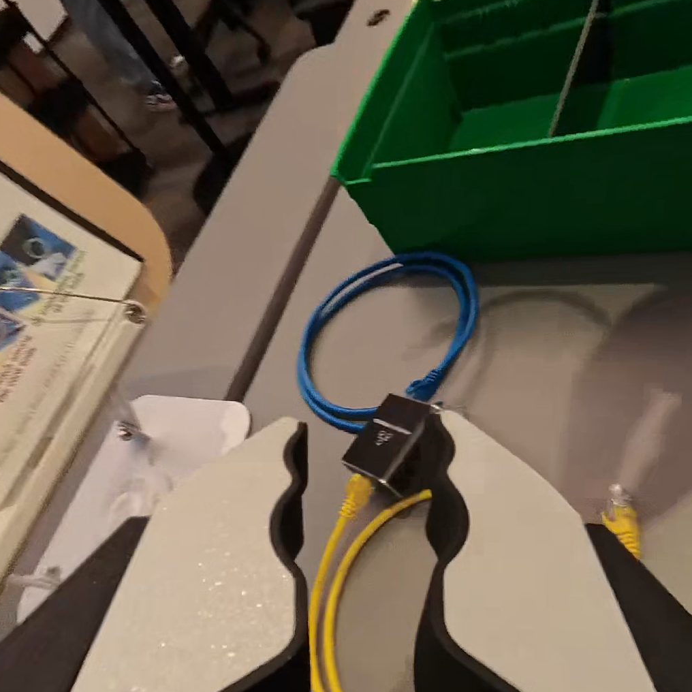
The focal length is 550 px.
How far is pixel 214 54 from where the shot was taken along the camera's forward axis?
317.2cm

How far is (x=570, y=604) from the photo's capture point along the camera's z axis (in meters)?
0.071

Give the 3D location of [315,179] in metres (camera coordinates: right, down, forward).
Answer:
(-0.029, -0.163, 0.628)

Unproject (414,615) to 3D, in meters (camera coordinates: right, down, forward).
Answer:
(0.040, 0.158, 0.293)

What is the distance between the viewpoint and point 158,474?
455 millimetres

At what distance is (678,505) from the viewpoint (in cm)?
26.9

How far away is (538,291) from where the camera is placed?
400mm

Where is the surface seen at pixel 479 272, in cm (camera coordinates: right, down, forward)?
(10.4, -5.0, 43.7)

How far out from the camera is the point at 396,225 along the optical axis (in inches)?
17.27

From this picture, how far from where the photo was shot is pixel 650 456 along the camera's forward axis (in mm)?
291

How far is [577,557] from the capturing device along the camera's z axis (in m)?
0.079

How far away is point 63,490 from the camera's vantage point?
513 mm
